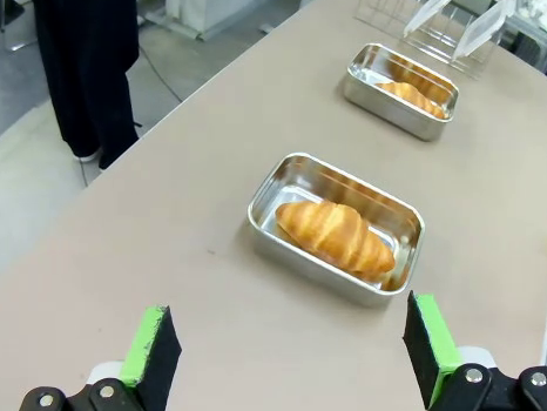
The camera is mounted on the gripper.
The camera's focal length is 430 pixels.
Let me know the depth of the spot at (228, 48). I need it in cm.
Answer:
Maybe 222.7cm.
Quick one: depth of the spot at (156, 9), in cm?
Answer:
Somewhere near 230.9cm.
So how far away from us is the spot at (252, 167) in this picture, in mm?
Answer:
The spot at (252, 167) sits about 543mm away.
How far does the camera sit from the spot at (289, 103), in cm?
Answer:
Roughly 62.7cm.
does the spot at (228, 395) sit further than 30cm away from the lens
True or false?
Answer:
True
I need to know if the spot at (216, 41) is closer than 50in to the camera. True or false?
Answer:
False
